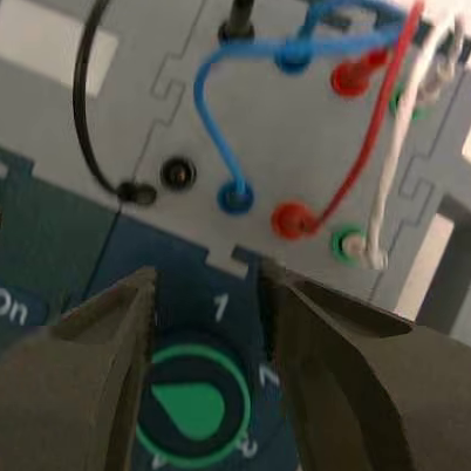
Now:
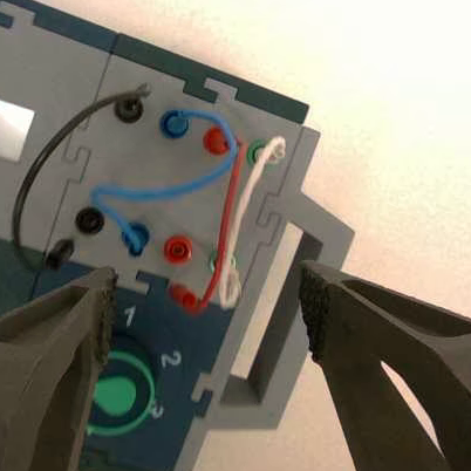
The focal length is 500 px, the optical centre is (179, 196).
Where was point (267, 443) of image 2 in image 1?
out of view
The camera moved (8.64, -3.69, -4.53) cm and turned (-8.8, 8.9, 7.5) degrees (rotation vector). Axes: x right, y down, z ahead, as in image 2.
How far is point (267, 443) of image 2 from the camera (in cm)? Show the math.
Same point in image 1: out of view, so can't triangulate
Estimated depth ≈ 37.0 cm
